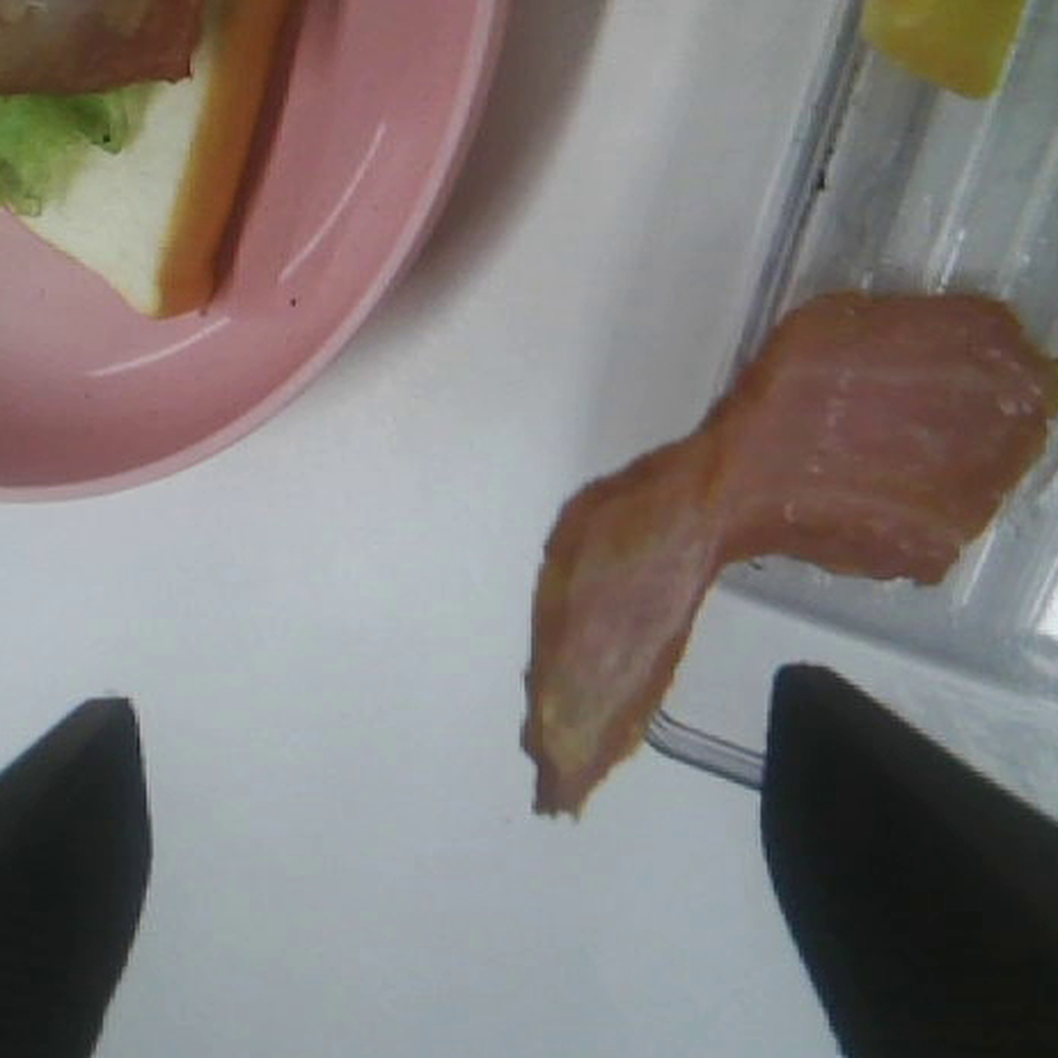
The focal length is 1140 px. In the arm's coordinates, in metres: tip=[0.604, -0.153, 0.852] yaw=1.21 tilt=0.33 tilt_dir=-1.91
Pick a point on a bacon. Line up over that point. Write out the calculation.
Bacon: at (869, 445)
Where the gripper would land: (602, 442)
Gap right in the image: about 0.045 m
Gap up in the image: about 0.009 m
Image right, in the arm's axes = (cos(yaw), sin(yaw)) = (cos(1.21), sin(1.21)) = (0.353, 0.936)
Image up, in the arm's axes = (-sin(yaw), cos(yaw)) = (-0.936, 0.353)
Move = gap right * image right + gap up * image up = 0.045 * (0.353, 0.936) + 0.009 * (-0.936, 0.353) = (0.007, 0.045) m
Goal = tip + move = (0.604, -0.153) + (0.007, 0.045) = (0.611, -0.108) m
Distance to move = sqrt(0.007^2 + 0.045^2) = 0.046 m
Lined up to begin with (within 0.02 m)? 0.046 >= 0.02, so no
